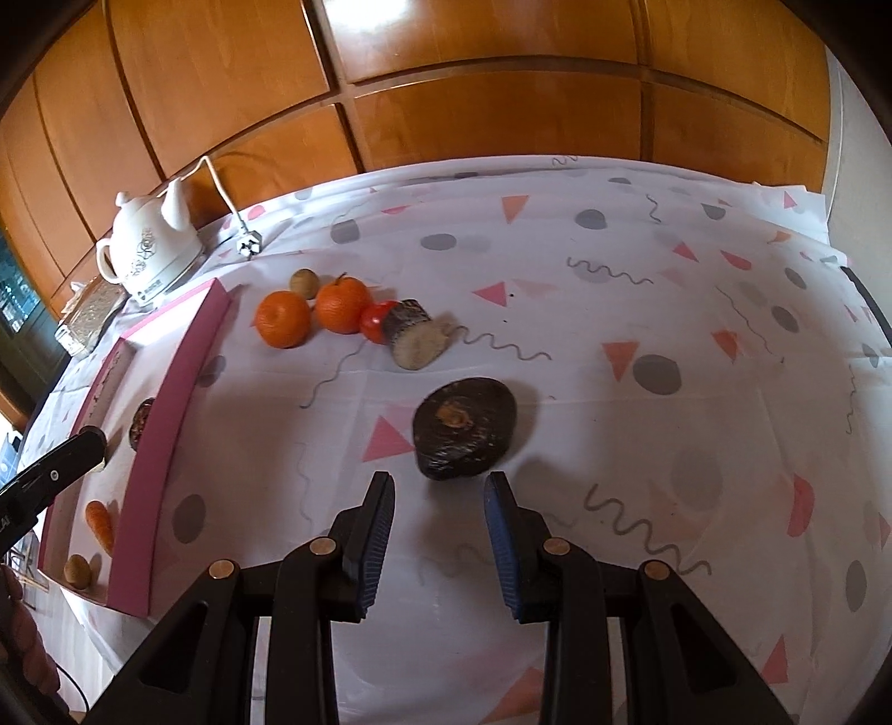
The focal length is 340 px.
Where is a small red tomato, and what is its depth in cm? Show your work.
Position in the image: (373, 315)
Edges: (369, 339), (382, 301)
Span in the image = √((382 − 369)² + (339 − 301)²) = 40 px
Physical span ≈ 2.4 cm
Depth = focal length × physical span / span in the image = 340 × 2.4 / 40 = 20.4 cm
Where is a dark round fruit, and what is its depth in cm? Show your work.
Position in the image: (463, 426)
Edges: (413, 435), (515, 420)
Span in the image = √((515 − 413)² + (435 − 420)²) = 103 px
Physical span ≈ 4.4 cm
Depth = focal length × physical span / span in the image = 340 × 4.4 / 103 = 14.5 cm
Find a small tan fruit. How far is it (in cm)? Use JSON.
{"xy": [305, 283], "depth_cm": 25.2}
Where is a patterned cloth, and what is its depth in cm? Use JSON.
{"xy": [676, 330], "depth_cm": 18.0}
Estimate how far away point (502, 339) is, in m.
0.20
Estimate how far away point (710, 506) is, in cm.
11.3
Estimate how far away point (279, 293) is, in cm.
21.6
